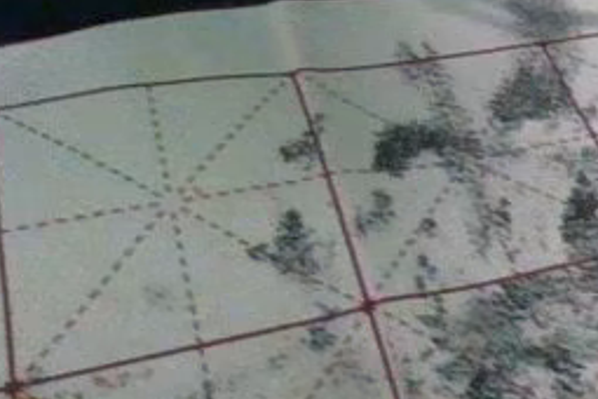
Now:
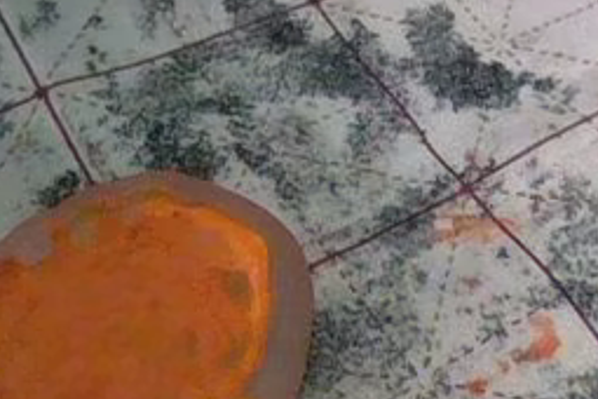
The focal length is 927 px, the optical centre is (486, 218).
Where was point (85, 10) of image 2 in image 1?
[419, 210]
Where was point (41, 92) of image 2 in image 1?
[367, 306]
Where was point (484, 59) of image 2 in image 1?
out of view
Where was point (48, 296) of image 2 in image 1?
out of view
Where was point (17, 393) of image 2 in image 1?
out of view
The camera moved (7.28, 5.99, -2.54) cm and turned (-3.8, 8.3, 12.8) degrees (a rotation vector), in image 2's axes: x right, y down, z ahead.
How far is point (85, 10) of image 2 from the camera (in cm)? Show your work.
In image 1: (419, 210)
Lens distortion: small
Without the rotation = (419, 210) rotated by (3.8, -8.3, -12.8) degrees = (275, 179)
Disparity in x = 275 - 85 = 190 px
Pixels from centre = 275 - 486 = -211 px
Depth = (focal length × move right - pixels from centre × move ahead) / disparity = (927 × 7.28 - (-211) × (-2.54)) / 190 = (6748.56 - 535.94) / 190 = 6212.62 / 190 = 32.7 cm
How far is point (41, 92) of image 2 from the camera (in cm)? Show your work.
In image 1: (367, 306)
Lens distortion: small
Without the rotation = (367, 306) rotated by (3.8, -8.3, -12.8) degrees = (245, 286)
Disparity in x = 245 - 41 = 204 px
Pixels from centre = 245 - 486 = -241 px
Depth = (focal length × move right - pixels from centre × move ahead) / disparity = (927 × 7.28 - (-241) × (-2.54)) / 204 = (6748.56 - 612.14) / 204 = 6136.42 / 204 = 30.1 cm
